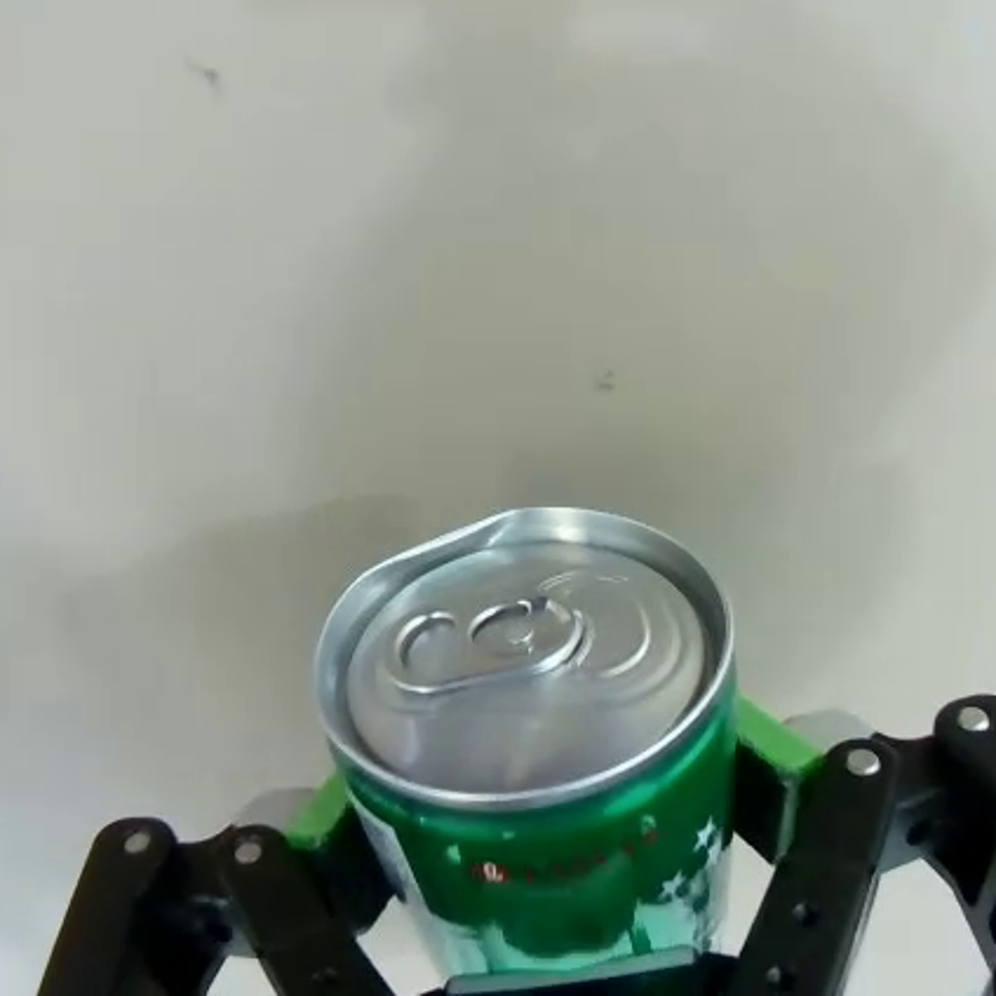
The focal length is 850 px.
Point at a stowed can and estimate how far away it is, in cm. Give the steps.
Location: (529, 673)
Endpoints: (333, 749), (734, 733)
Size in pixels = √((734 − 333)² + (749 − 733)²) = 401 px
Real size ≈ 5.2 cm
Depth = focal length × real size ÷ size in pixels = 850 × 5.2 ÷ 401 = 11.0 cm
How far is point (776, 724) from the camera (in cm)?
12.1
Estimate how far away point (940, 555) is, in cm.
16.8
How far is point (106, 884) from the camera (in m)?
0.093
